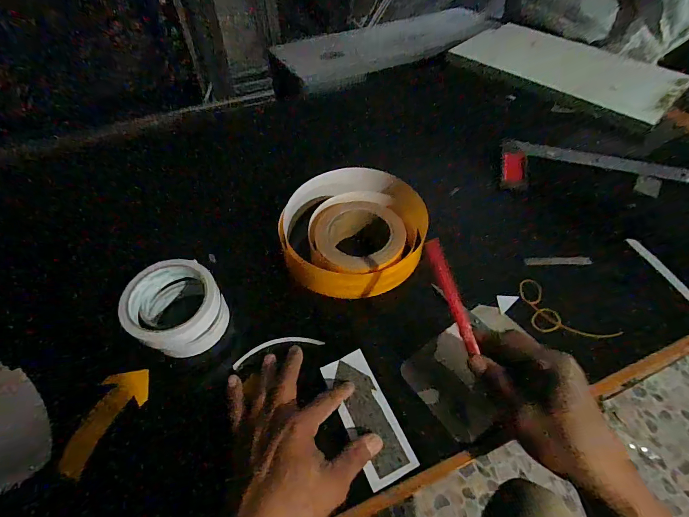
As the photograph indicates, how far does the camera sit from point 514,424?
0.981 ft

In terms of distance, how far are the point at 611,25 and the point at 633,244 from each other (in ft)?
2.352

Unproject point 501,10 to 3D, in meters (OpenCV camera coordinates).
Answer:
(0.454, -0.719, 1.061)

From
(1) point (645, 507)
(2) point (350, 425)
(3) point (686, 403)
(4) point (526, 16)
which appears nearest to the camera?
(1) point (645, 507)

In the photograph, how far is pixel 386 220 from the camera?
1.543ft

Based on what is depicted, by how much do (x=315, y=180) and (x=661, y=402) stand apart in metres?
1.325

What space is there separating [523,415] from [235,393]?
26.5cm

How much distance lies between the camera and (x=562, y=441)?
274 mm

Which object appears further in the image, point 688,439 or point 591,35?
point 688,439

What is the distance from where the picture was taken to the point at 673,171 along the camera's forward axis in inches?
24.96

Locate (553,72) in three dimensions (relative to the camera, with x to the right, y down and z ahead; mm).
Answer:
(515, -460, 906)

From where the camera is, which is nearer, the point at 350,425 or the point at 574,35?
the point at 350,425

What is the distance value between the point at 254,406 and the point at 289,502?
9.4cm

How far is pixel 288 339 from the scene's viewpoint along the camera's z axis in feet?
1.326

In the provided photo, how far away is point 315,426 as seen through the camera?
0.322 metres

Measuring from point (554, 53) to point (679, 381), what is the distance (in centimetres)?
109.0

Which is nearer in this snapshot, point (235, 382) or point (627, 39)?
point (235, 382)

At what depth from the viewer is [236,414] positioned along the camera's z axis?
1.139ft

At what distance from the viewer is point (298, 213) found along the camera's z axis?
0.498 m

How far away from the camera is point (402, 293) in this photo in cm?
43.8

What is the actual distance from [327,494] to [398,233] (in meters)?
0.288

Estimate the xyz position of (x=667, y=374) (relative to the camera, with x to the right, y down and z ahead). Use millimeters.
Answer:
(1038, 372, 1175)

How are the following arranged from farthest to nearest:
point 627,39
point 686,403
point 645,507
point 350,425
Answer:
point 686,403, point 627,39, point 350,425, point 645,507
